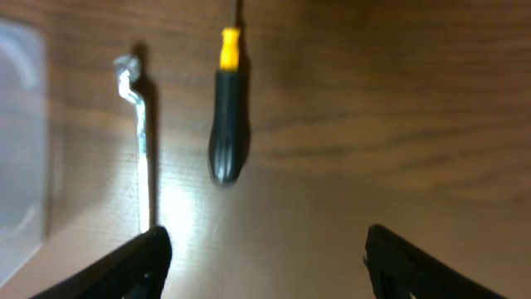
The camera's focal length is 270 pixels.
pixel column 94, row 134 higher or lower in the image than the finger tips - Higher.
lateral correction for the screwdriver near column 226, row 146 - Left.
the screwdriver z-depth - 17 centimetres.
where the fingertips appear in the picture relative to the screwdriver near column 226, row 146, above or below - Below.
